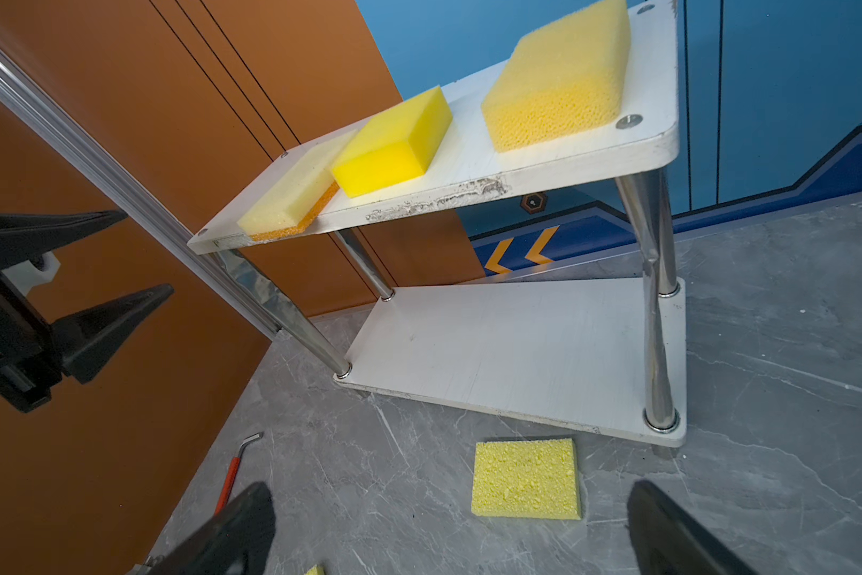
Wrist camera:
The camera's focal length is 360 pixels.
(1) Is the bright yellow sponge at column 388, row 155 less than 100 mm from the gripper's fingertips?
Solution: Nope
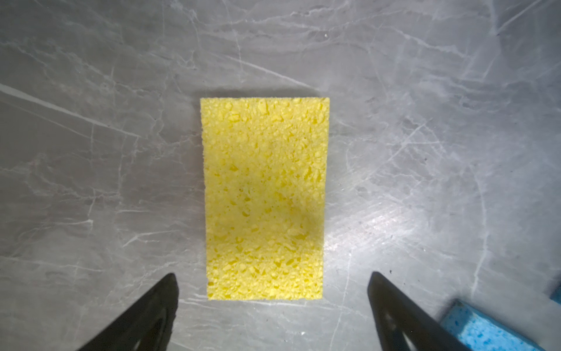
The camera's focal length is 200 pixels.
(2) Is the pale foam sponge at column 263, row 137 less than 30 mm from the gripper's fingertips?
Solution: Nope
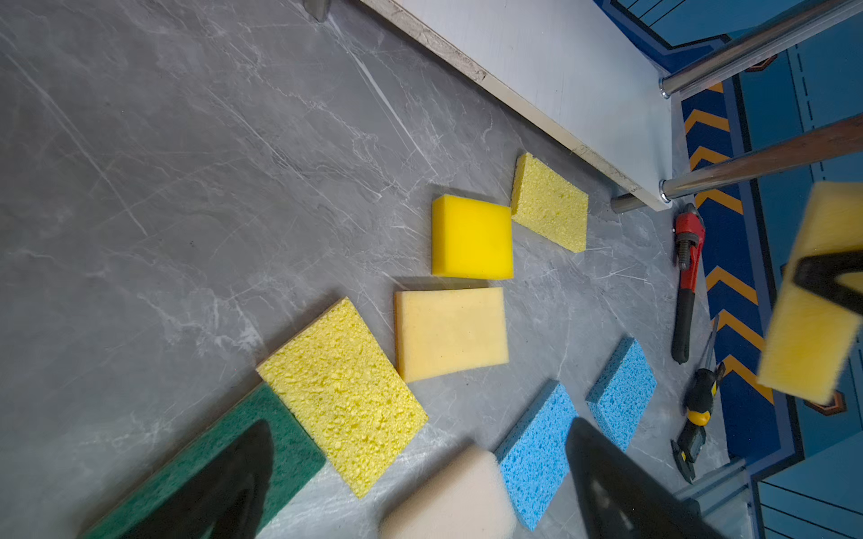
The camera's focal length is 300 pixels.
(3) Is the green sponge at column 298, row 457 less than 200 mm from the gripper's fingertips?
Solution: Yep
